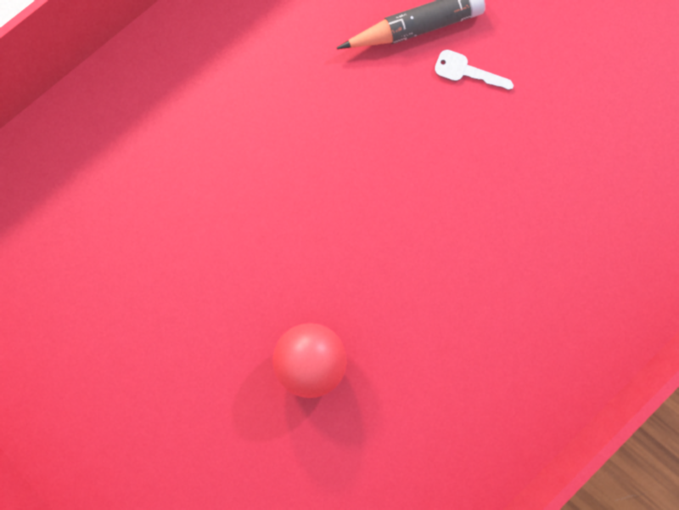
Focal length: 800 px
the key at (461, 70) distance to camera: 52.4 centimeters
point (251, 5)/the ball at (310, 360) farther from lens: point (251, 5)
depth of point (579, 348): 48.6 centimeters
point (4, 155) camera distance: 51.8 centimeters
